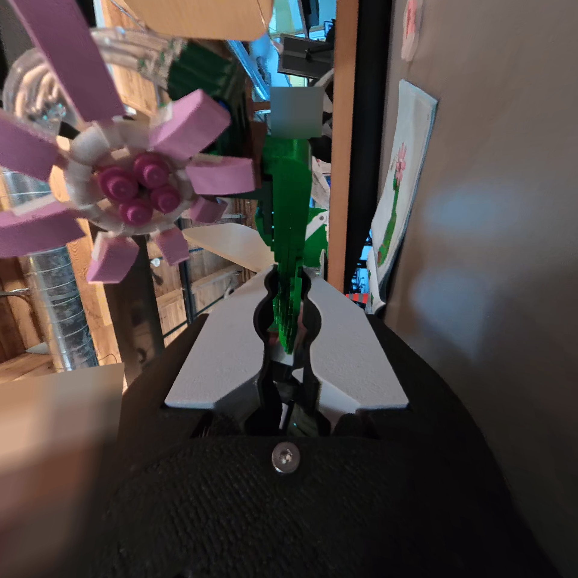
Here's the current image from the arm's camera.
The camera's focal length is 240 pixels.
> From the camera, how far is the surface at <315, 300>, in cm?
10.3
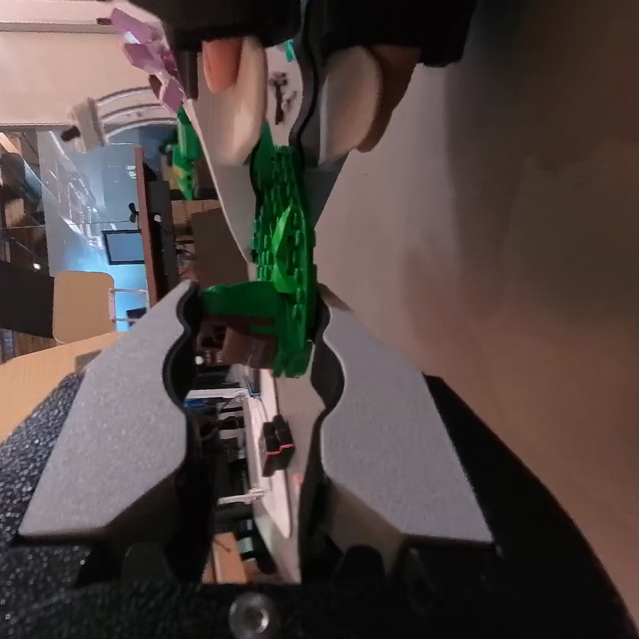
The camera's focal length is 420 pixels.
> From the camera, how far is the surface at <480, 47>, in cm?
15.1
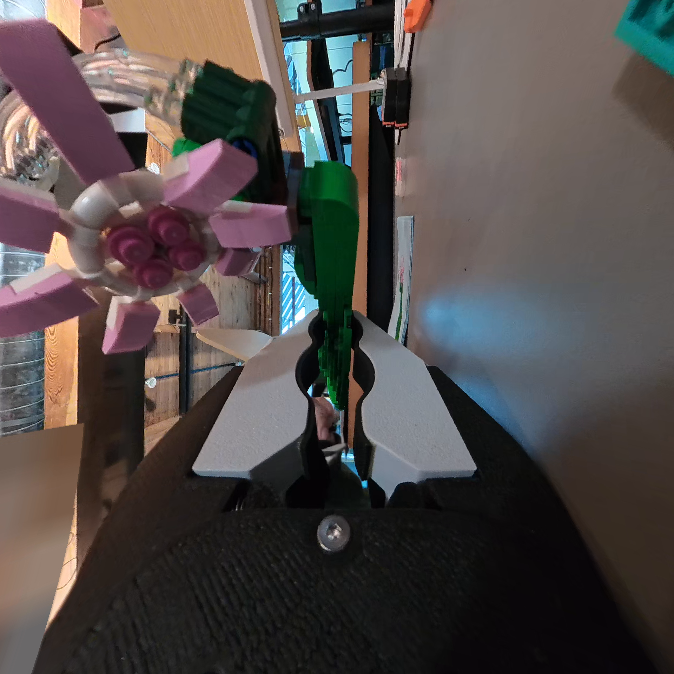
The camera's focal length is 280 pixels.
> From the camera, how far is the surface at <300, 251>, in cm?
9.3
